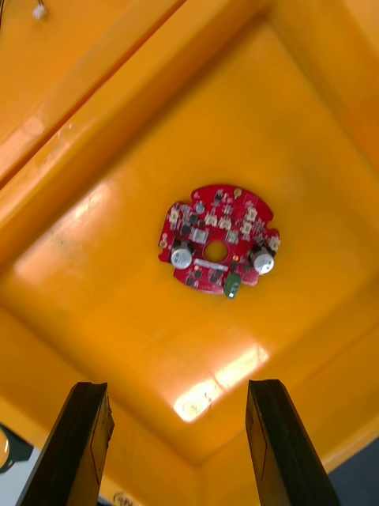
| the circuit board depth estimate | 9 inches. |
